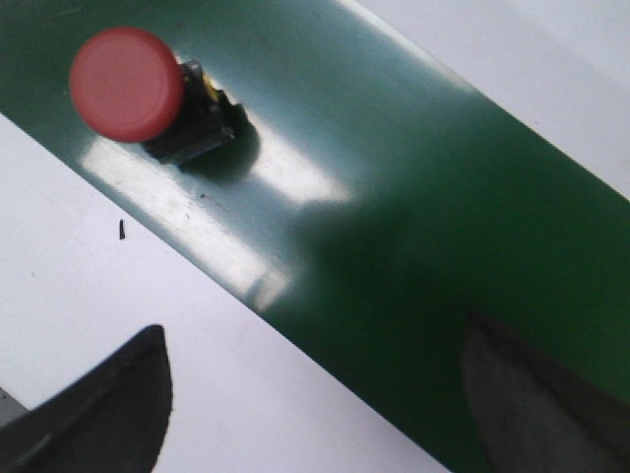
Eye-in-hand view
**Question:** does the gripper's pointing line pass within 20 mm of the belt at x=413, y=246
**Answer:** No

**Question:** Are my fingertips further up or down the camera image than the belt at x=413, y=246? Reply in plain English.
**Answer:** In the camera image, the fingertips appear further down.

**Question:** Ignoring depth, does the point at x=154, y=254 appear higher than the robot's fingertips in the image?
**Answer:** Yes.

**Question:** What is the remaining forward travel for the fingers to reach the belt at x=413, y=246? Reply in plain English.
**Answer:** The approach depth from the fingertips to the belt at x=413, y=246 is about 114 mm.

